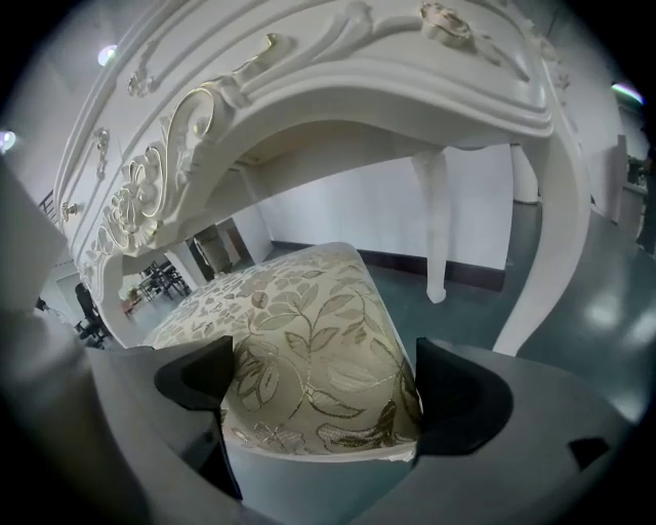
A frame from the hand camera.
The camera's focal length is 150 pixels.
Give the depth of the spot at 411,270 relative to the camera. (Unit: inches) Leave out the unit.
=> 29.9
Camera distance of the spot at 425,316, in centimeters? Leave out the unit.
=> 55.3
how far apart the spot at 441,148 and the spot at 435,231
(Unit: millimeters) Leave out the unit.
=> 245
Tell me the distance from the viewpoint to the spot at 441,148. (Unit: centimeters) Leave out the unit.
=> 29.8
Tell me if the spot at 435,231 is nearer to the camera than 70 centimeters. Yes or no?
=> yes
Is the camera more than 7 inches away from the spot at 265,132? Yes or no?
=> no
